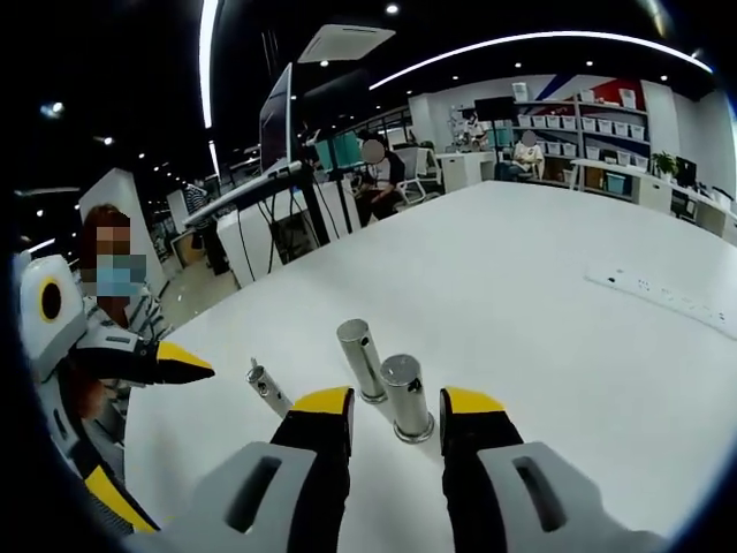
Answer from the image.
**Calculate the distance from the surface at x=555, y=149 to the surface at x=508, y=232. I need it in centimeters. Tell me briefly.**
Approximately 475.8 cm.

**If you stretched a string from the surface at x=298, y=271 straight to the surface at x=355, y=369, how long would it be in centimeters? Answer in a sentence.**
My estimate is 29.5 cm.

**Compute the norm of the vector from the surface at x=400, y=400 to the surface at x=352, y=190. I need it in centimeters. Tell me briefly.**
Close to 219.3 cm.

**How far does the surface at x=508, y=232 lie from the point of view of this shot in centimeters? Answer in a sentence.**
The depth is 38.0 cm.

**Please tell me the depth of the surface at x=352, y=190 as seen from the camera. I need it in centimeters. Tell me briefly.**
Depth: 209.6 cm.

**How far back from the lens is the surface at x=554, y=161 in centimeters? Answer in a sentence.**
I'd estimate 334.1 cm.

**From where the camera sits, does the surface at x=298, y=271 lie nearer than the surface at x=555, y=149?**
yes

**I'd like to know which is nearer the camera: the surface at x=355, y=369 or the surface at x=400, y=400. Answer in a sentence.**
That's the surface at x=400, y=400.

